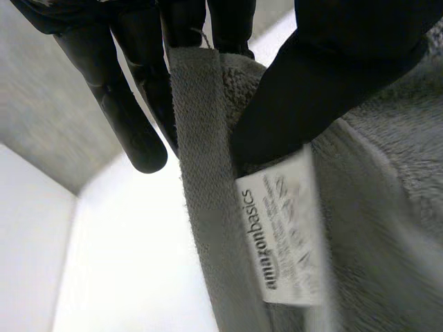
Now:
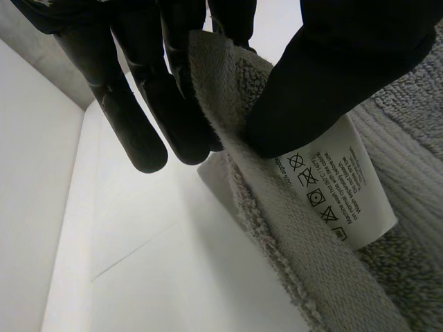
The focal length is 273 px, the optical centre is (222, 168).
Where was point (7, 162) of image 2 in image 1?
out of view
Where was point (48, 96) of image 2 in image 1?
[37, 188]
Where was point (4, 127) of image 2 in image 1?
out of view
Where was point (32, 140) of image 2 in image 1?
[12, 252]
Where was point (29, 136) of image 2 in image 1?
[9, 248]
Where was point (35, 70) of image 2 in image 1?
[24, 160]
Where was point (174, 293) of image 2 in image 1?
out of view
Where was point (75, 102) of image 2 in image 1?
[67, 188]
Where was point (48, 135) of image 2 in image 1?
[34, 239]
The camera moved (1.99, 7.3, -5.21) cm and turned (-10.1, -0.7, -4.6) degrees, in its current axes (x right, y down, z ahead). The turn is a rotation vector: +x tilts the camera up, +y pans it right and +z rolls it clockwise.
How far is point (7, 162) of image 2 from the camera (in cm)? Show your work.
Same point in image 1: out of view, so can't triangulate
Estimated depth: about 37.3 cm
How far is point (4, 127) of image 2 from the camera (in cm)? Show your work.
Same point in image 1: out of view, so can't triangulate
Estimated depth: about 41.0 cm
